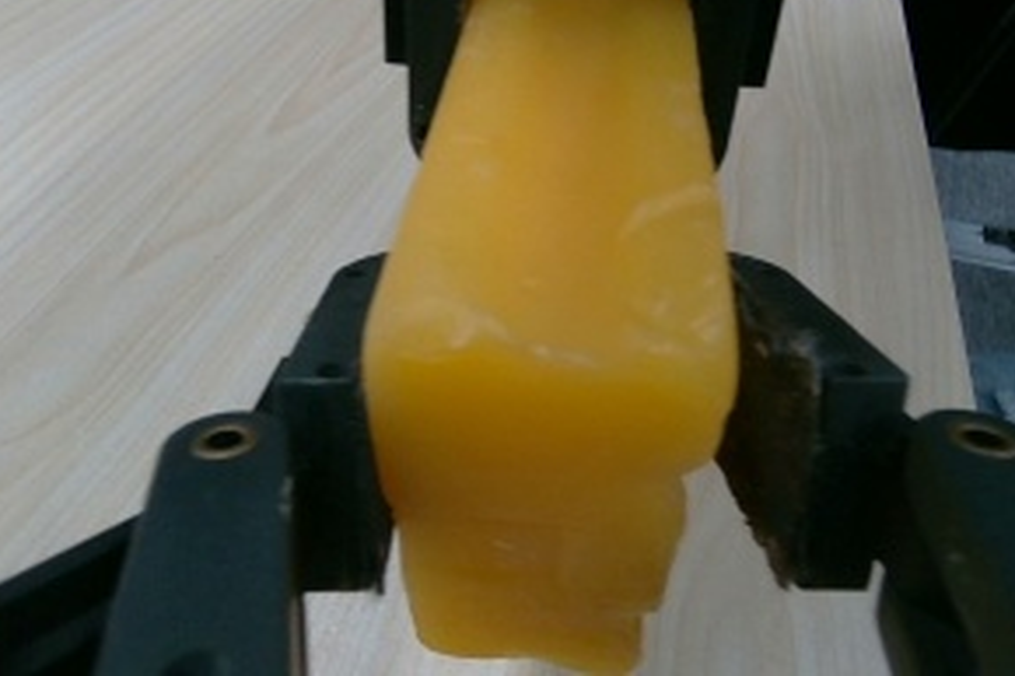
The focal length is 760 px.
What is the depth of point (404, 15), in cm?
11.6
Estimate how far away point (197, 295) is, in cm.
23.9
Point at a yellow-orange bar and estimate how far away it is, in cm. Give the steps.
Location: (551, 330)
Edges: (383, 276), (726, 276)
Size in pixels = 726 - 383 = 343 px
Actual size ~ 3.1 cm
Depth = focal length * actual size / size in pixels = 760 * 3.1 / 343 = 6.9 cm
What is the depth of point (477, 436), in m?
0.068
